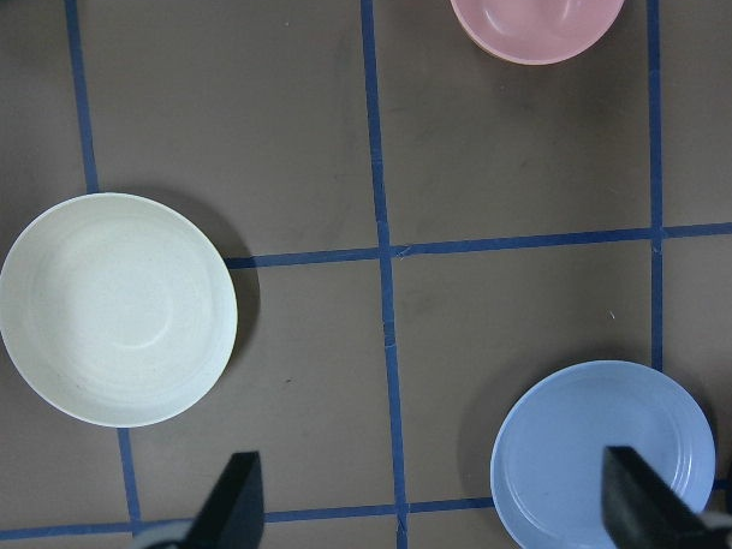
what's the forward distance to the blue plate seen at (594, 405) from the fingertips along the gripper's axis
approximately 0.334 m

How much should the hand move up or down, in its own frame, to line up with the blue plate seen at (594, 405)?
down by 0.104 m

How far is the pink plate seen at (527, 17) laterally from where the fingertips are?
right by 0.102 m

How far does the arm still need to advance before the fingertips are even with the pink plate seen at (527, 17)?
approximately 0.320 m

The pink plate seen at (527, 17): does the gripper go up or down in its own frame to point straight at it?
up

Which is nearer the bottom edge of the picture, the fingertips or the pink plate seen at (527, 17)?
the fingertips

